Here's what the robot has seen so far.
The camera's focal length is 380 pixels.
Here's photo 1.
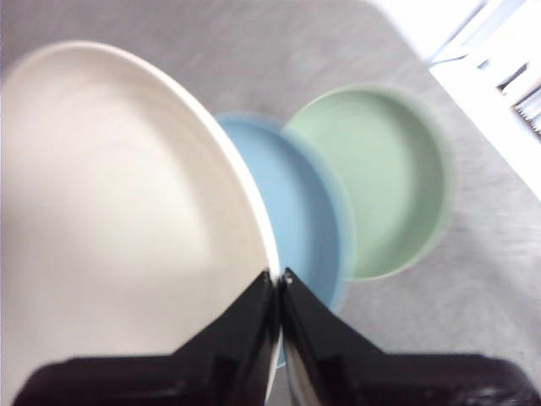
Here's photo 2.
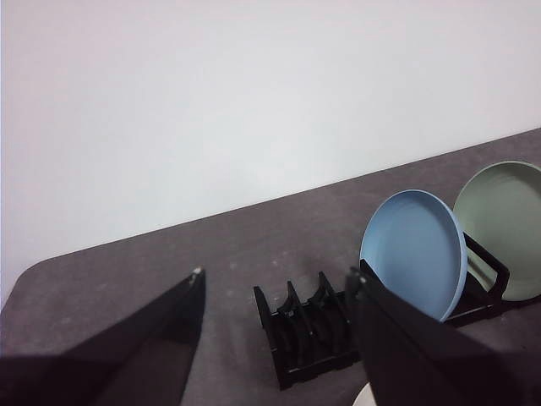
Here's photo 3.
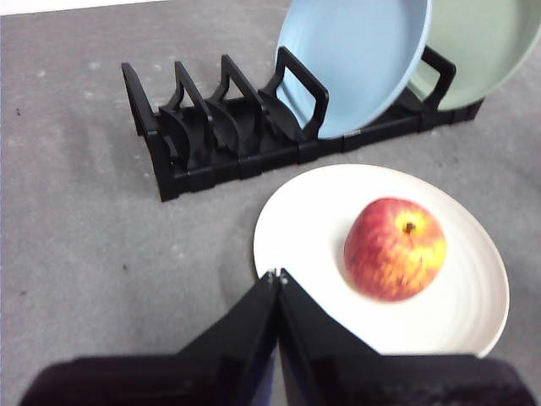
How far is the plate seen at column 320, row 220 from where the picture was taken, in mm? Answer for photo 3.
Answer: ~352 mm
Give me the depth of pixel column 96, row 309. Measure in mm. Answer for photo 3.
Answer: ~286 mm
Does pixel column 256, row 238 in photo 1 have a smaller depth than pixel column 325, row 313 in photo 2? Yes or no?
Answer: yes
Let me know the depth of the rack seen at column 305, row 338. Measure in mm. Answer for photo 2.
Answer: ~545 mm
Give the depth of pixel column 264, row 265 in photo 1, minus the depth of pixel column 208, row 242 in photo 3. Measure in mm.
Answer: -202 mm
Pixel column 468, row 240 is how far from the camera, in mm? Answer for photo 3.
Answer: ~335 mm
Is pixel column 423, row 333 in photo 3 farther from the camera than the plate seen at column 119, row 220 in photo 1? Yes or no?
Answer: yes
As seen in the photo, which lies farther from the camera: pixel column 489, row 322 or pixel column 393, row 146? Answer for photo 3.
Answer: pixel column 393, row 146
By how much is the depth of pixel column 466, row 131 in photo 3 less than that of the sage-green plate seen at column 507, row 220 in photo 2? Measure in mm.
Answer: 92 mm
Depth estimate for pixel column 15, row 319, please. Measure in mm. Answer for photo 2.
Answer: ~694 mm
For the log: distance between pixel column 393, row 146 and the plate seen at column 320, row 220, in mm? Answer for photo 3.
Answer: ~160 mm
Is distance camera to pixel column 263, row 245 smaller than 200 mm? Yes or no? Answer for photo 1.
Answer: yes
